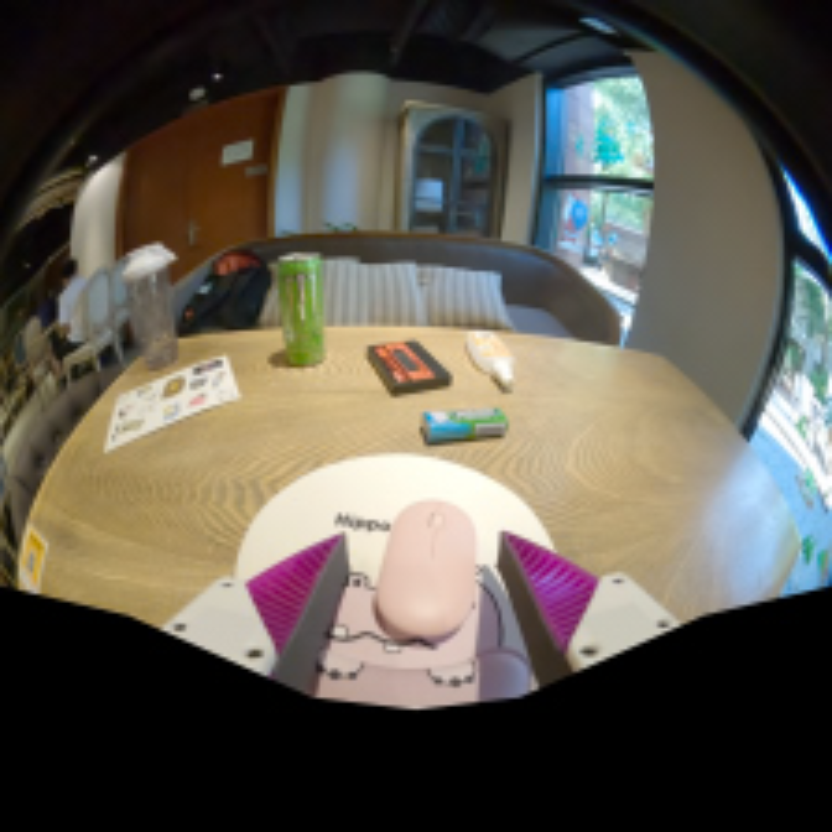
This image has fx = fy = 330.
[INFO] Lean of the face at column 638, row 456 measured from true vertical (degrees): 90
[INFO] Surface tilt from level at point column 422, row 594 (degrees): 2
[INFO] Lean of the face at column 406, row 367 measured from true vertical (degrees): 90
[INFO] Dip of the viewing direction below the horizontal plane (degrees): 36
